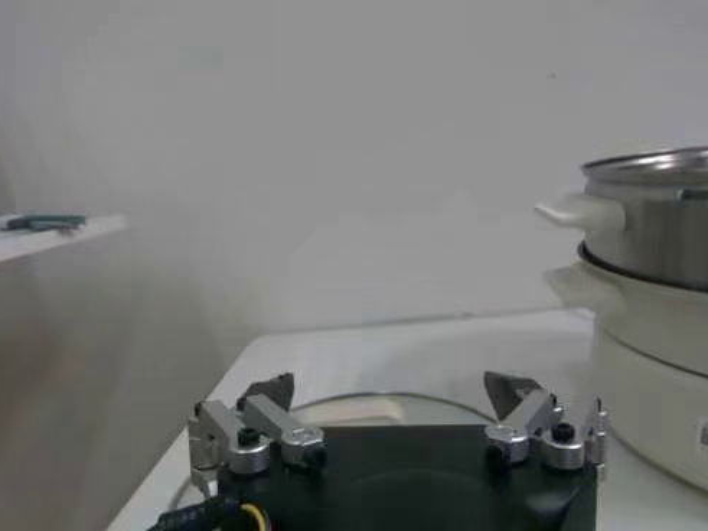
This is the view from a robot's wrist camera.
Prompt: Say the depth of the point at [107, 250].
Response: 728 mm.

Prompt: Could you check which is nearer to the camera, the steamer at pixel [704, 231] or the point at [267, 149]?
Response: The steamer at pixel [704, 231].

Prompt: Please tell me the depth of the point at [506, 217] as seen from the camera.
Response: 667 mm.

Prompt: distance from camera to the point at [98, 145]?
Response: 690 mm.

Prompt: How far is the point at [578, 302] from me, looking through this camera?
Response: 353 mm.

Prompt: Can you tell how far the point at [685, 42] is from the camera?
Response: 594 mm.

